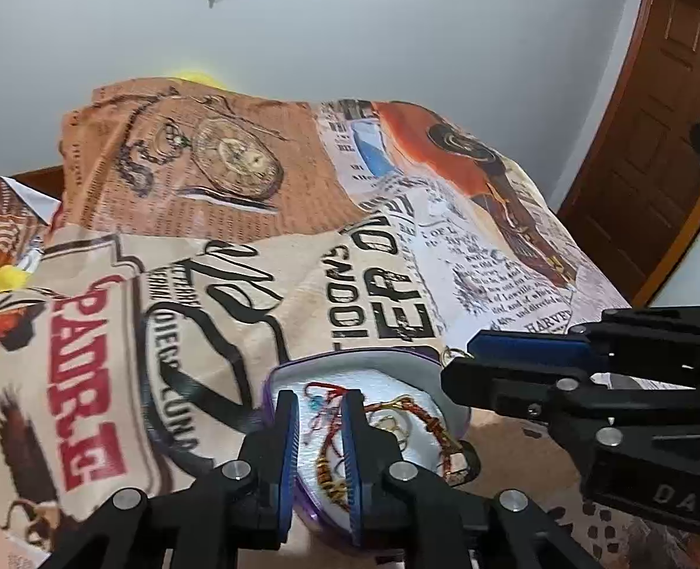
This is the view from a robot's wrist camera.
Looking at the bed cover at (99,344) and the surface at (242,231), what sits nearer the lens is the bed cover at (99,344).
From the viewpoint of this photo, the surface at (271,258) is 0.299 m away.
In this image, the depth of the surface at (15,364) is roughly 0.127 m.
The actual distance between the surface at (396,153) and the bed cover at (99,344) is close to 0.565 m.
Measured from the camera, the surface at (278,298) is 0.237 m away.
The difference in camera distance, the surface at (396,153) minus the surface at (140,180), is 0.276 m.
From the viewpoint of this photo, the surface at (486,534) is 0.060 m away.
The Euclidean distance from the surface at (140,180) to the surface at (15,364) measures 0.258 m.
